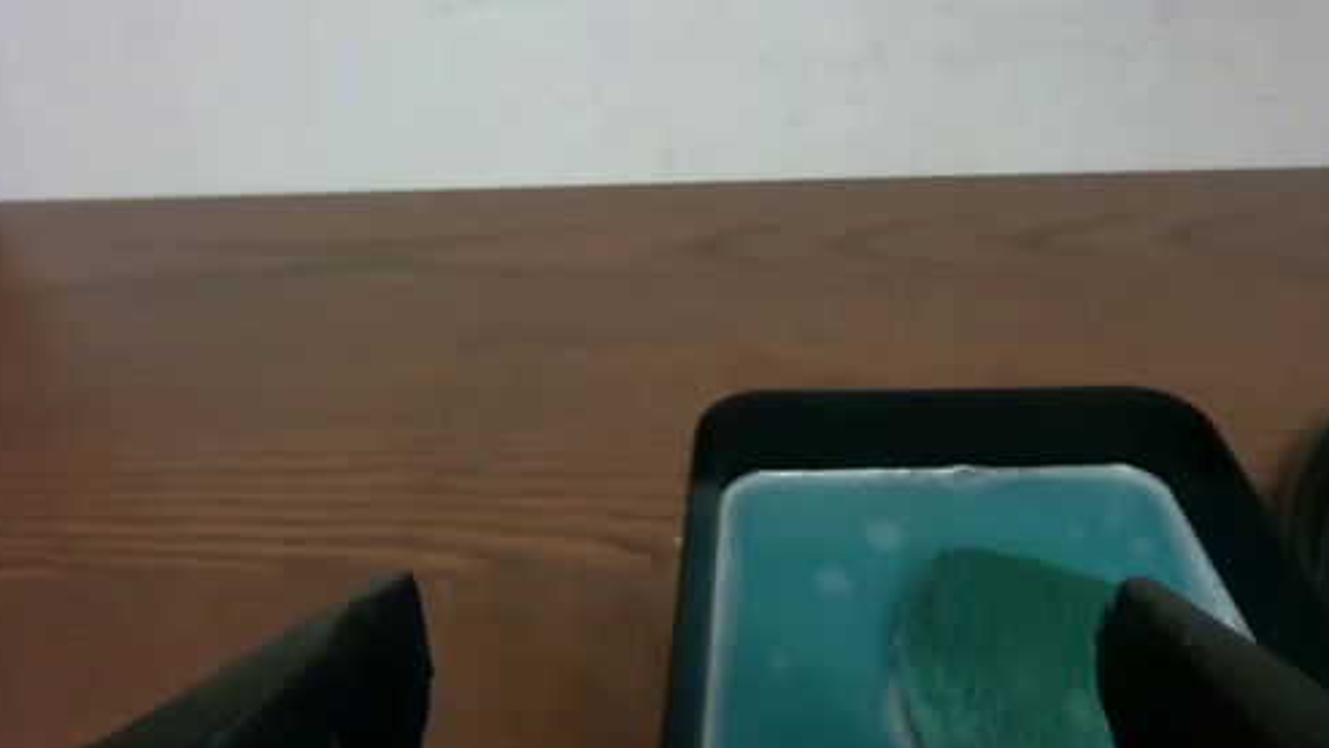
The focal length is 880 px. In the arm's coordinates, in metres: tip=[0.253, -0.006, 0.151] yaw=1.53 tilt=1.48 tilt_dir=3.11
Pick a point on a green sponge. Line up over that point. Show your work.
Green sponge: at (1003, 611)
Spot straight below the gripper: below the image
Error right in the image ≈ 0.071 m
Error up in the image ≈ 0.118 m
Image right, in the arm's axes = (cos(yaw), sin(yaw)) = (cos(1.53), sin(1.53)) = (0.041, 0.999)
Image up, in the arm's axes = (-sin(yaw), cos(yaw)) = (-0.999, 0.041)
Move = error right × image right + error up × image up = 0.071 × (0.041, 0.999) + 0.118 × (-0.999, 0.041) = (-0.115, 0.076) m
New position = tip + move = (0.253, -0.006) + (-0.115, 0.076) = (0.138, 0.070) m
Length of the move = √((-0.115)² + 0.076²) = 0.138 m
Lined up before moving (within 0.02 m)? 0.138 ≥ 0.02, so no
